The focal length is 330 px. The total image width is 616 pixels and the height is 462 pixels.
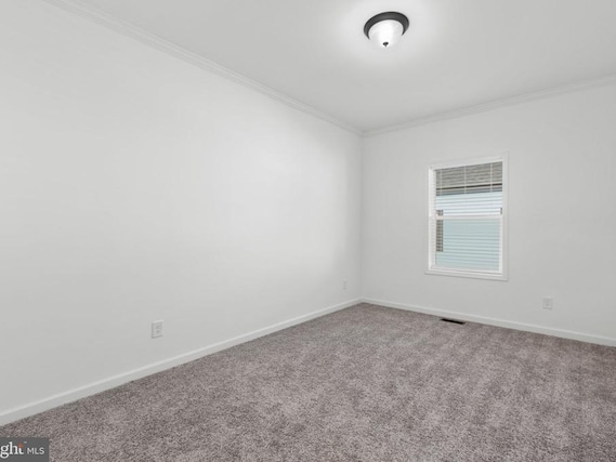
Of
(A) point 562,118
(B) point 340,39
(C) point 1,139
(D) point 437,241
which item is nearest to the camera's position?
(C) point 1,139

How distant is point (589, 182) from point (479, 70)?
5.26ft

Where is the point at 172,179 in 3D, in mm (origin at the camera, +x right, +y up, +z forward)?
(-1121, 433, 2808)

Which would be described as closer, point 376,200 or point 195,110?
point 195,110

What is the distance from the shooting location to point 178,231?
284cm

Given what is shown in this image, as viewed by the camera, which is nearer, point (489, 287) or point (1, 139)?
point (1, 139)

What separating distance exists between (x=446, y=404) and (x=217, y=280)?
213 cm

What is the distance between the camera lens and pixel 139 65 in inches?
102

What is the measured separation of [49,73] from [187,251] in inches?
59.8

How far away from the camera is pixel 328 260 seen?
449 cm

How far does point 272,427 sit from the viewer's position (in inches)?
75.3

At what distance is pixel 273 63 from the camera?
307cm

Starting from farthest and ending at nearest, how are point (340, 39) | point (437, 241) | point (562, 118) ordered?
1. point (437, 241)
2. point (562, 118)
3. point (340, 39)

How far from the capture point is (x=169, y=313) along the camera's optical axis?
9.16ft

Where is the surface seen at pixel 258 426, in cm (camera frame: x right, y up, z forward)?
(-28, -113, 193)

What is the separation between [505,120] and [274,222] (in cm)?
291

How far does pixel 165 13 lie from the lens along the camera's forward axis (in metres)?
2.40

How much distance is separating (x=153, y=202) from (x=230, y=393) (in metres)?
1.56

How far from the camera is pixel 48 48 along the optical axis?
2172 millimetres

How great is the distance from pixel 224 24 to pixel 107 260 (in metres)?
1.94

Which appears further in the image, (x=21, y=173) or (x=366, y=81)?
(x=366, y=81)

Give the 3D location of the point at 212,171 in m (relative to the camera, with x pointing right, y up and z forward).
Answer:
(-0.87, 0.55, 3.09)

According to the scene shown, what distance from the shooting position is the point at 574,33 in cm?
246
